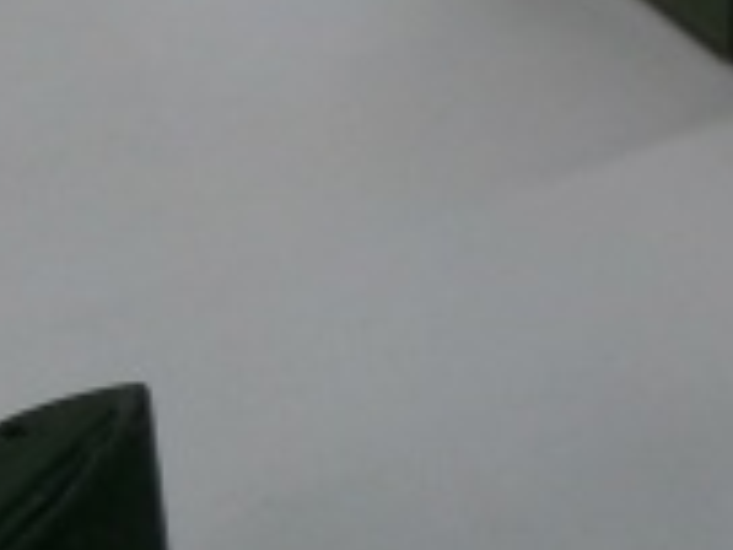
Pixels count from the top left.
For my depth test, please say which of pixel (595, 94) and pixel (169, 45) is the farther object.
Probably pixel (169, 45).
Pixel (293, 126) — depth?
Its depth is about 26.5 cm.
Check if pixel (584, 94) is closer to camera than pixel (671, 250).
Nope
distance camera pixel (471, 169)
24.1 cm from the camera.
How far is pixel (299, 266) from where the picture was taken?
Close to 22.6 cm.
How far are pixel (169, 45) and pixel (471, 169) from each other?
Around 9.8 cm.
